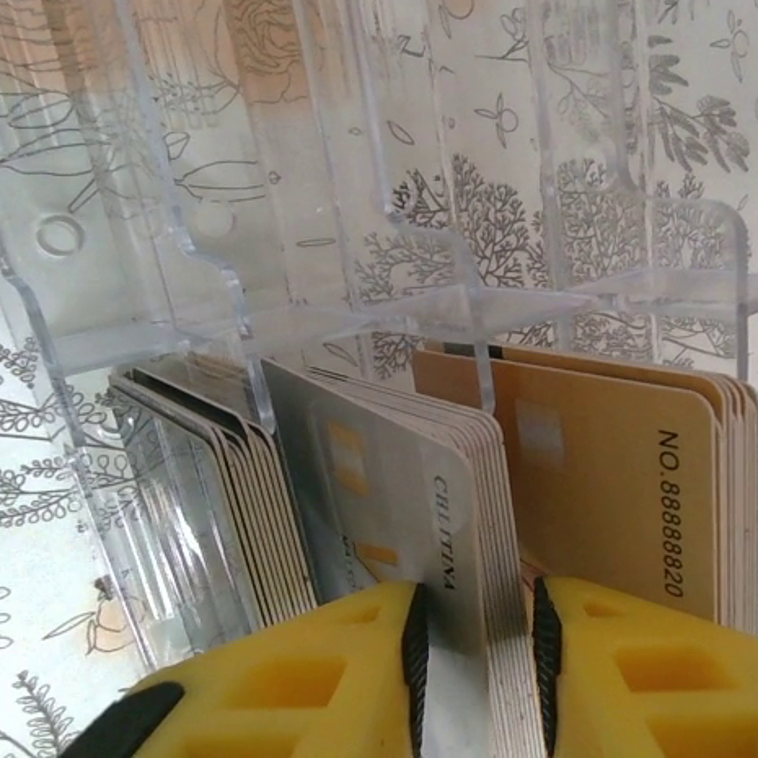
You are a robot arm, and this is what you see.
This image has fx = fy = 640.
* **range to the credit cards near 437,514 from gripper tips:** 19 millimetres
